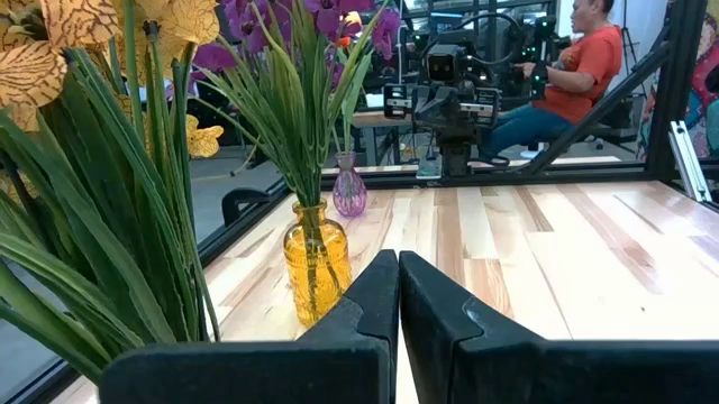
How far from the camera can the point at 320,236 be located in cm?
35.3

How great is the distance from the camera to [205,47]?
26.1cm

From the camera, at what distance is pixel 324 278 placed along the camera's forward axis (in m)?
0.354

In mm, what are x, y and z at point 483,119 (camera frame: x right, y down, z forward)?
(188, -134, 565)

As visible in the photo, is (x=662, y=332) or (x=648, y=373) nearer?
(x=648, y=373)

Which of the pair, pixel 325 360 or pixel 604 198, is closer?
pixel 325 360

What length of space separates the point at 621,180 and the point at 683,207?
14.2 cm

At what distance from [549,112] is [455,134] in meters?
2.001

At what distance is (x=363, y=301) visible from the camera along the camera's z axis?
0.073 meters

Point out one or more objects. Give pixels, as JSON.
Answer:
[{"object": "person", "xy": [573, 56]}]

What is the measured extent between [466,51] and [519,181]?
0.285 m

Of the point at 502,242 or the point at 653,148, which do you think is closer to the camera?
the point at 502,242

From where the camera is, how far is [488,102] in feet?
1.812

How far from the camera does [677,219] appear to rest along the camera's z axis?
1.706 ft

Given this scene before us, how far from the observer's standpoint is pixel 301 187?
0.335 metres

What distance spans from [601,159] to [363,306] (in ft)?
2.946

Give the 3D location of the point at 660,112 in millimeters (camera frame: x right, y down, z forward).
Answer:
(525, -164, 636)

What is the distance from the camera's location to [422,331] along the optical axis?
78 mm
